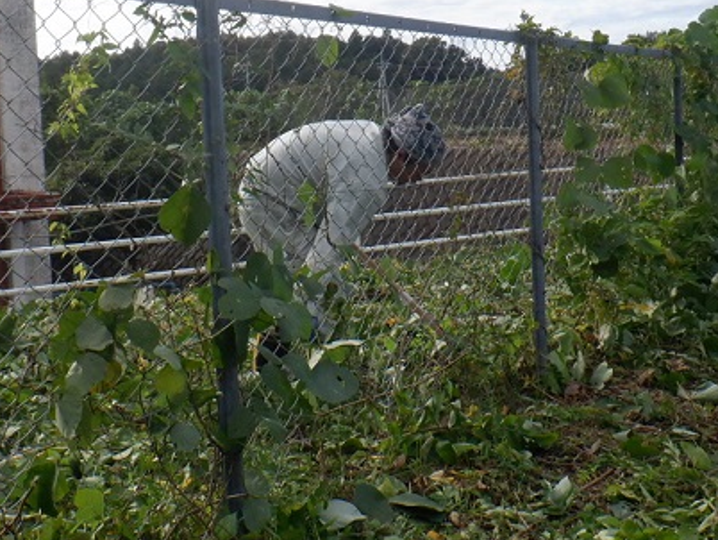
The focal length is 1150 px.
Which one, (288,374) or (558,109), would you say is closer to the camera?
(288,374)

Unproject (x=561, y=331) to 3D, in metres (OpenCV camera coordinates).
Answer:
(0.81, 0.25, 4.65)

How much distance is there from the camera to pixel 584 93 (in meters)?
4.64

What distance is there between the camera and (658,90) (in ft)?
18.3

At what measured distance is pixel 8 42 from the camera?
2611 millimetres

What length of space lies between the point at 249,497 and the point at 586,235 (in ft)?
7.90

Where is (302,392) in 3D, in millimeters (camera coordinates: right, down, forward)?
(-139, 301, 2829)

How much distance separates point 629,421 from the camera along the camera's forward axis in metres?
4.10

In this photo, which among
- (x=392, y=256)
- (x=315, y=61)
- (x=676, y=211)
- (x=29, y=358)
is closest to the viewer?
(x=29, y=358)

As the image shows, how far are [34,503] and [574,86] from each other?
3.08 meters

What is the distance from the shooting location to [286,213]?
3.39 meters

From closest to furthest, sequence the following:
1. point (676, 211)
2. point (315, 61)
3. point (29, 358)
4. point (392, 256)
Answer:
1. point (29, 358)
2. point (315, 61)
3. point (392, 256)
4. point (676, 211)

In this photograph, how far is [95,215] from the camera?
265cm

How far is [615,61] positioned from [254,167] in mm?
2281

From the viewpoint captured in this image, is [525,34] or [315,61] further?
[525,34]

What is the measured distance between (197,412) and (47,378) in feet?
1.15

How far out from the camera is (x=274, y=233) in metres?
3.36

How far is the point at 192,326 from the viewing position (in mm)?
2706

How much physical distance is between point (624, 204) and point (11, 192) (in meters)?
3.45

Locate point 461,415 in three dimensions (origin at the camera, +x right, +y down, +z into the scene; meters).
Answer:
(0.34, 0.48, 3.83)

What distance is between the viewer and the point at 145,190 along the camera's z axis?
8.89ft

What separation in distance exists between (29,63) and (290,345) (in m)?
0.92
